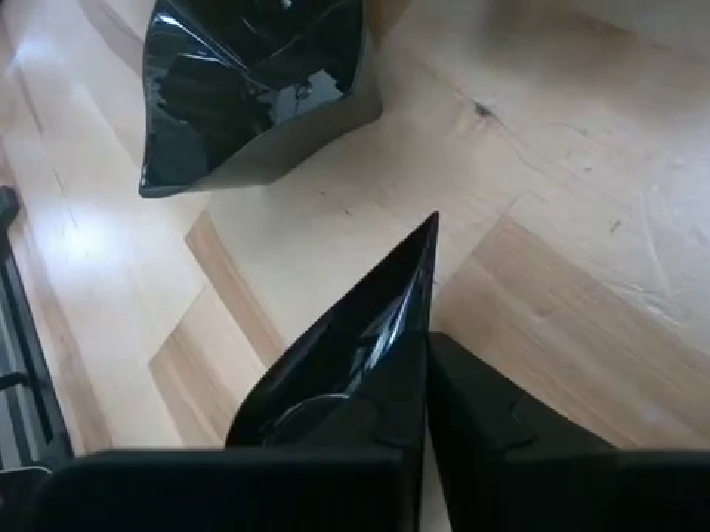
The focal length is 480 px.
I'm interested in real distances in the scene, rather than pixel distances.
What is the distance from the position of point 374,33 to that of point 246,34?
0.191ft

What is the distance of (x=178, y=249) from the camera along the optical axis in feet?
0.65

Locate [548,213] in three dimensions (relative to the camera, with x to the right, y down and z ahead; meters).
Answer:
(0.048, -0.013, 0.119)

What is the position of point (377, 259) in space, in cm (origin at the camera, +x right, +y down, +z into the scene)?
(0.7, -0.2, 14.4)

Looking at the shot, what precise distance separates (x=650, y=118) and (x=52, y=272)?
26.8 cm

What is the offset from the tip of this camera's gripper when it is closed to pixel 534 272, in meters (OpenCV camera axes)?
(0.029, -0.018, 0.011)

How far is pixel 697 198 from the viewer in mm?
102

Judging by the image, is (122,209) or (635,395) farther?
(122,209)

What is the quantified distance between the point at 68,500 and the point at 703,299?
0.376 ft

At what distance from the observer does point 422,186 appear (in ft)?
0.46

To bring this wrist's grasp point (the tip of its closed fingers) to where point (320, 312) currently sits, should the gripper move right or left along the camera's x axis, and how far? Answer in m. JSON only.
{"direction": "left", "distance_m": 0.026}

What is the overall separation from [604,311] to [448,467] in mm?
55

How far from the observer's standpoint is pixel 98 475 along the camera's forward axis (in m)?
0.04

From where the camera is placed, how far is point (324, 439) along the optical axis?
0.06 metres

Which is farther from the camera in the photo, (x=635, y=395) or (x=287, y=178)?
(x=287, y=178)

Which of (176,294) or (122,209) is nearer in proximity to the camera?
(176,294)

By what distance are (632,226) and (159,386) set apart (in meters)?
0.17

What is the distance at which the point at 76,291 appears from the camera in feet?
0.77

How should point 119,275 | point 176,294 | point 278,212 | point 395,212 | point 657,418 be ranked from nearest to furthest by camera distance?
point 657,418, point 395,212, point 278,212, point 176,294, point 119,275

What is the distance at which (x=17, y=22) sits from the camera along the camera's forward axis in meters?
0.38

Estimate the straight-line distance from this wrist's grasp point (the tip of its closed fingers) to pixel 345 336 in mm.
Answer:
25

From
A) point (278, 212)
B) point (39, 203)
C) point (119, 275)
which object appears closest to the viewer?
point (278, 212)

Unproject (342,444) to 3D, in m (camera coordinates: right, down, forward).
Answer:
(-0.002, 0.022, 0.060)

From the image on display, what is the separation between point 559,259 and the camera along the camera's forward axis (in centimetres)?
11.6

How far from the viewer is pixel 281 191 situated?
6.80 inches

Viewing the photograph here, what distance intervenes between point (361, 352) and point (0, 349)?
0.24m

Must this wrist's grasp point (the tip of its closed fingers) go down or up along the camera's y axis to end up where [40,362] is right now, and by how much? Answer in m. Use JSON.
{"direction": "down", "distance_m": 0.027}
